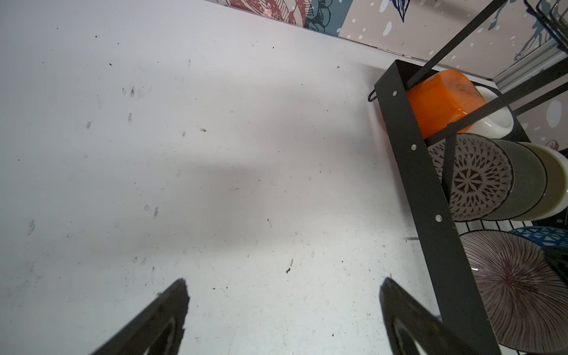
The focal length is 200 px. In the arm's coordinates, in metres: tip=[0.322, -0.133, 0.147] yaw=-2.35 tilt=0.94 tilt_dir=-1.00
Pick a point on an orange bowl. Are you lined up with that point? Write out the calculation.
Orange bowl: at (444, 98)
Going straight down, the gripper lands at: (243, 281)
Gap right in the picture ≈ 0.251 m
Gap up in the picture ≈ 0.214 m
Picture right, in the arm's axes = (cos(yaw), sin(yaw)) = (cos(-2.35), sin(-2.35)) = (-0.703, -0.711)
Picture up, in the arm's axes = (-sin(yaw), cos(yaw)) = (0.711, -0.703)
Move = gap right · picture right + gap up · picture up = 0.251 · (-0.703, -0.711) + 0.214 · (0.711, -0.703) = (-0.024, -0.329) m
Goal = tip + move = (0.322, -0.133) + (-0.024, -0.329) = (0.298, -0.462) m
Distance to move = √((-0.024)² + (-0.329)²) = 0.330 m
Lined up (within 0.02 m)? 0.330 ≥ 0.02, so no
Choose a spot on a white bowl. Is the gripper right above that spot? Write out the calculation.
White bowl: at (494, 127)
Going straight down, the gripper lands at: (243, 281)
Gap right in the picture ≈ 0.390 m
Gap up in the picture ≈ 0.210 m
Picture right, in the arm's axes = (cos(yaw), sin(yaw)) = (cos(-2.35), sin(-2.35)) = (-0.703, -0.711)
Picture up, in the arm's axes = (-sin(yaw), cos(yaw)) = (0.711, -0.703)
Move = gap right · picture right + gap up · picture up = 0.390 · (-0.703, -0.711) + 0.210 · (0.711, -0.703) = (-0.125, -0.425) m
Goal = tip + move = (0.322, -0.133) + (-0.125, -0.425) = (0.197, -0.558) m
Distance to move = √((-0.125)² + (-0.425)²) = 0.443 m
Lined up (within 0.02 m)? 0.443 ≥ 0.02, so no
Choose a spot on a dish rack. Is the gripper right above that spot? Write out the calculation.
Dish rack: at (460, 305)
Going straight down, the gripper lands at: (243, 281)
Gap right in the picture ≈ 0.232 m
Gap up in the picture ≈ -0.025 m
Picture right, in the arm's axes = (cos(yaw), sin(yaw)) = (cos(-2.35), sin(-2.35)) = (-0.703, -0.711)
Picture up, in the arm's axes = (-sin(yaw), cos(yaw)) = (0.711, -0.703)
Move = gap right · picture right + gap up · picture up = 0.232 · (-0.703, -0.711) + (-0.025) · (0.711, -0.703) = (-0.181, -0.147) m
Goal = tip + move = (0.322, -0.133) + (-0.181, -0.147) = (0.141, -0.280) m
Distance to move = √((-0.181)² + (-0.147)²) = 0.233 m
Lined up (within 0.02 m)? 0.233 ≥ 0.02, so no
